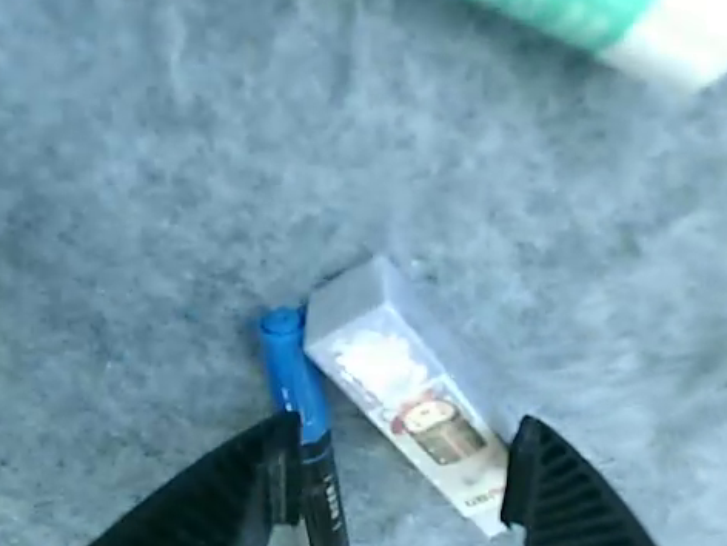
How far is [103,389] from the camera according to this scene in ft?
0.429

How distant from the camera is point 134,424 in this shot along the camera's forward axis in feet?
0.446

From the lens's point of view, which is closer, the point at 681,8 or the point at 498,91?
the point at 681,8

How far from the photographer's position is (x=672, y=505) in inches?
5.64

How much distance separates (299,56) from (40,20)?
0.035 m

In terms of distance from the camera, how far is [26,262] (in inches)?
4.51

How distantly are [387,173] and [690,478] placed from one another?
0.090 metres

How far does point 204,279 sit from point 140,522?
4.0cm

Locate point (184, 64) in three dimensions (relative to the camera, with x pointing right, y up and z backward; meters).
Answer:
(-0.025, 0.028, -0.096)

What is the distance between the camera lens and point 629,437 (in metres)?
0.133

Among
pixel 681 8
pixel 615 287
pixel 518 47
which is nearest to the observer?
pixel 681 8

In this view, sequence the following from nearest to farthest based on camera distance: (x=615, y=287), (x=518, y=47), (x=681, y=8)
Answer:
(x=681, y=8)
(x=518, y=47)
(x=615, y=287)

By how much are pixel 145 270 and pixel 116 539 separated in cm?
4.4

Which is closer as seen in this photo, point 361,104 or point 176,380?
point 361,104

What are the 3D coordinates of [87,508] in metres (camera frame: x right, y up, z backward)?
(-0.062, -0.053, -0.153)

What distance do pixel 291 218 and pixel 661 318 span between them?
0.209 ft

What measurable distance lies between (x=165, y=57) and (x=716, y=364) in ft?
0.336

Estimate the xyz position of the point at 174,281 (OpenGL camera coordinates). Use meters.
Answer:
(-0.032, -0.001, -0.116)

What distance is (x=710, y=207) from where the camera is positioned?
10.6cm

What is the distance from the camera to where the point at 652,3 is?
0.073m

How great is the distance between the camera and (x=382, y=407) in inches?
4.55

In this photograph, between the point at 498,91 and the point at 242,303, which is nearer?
the point at 498,91

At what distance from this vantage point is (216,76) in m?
0.097
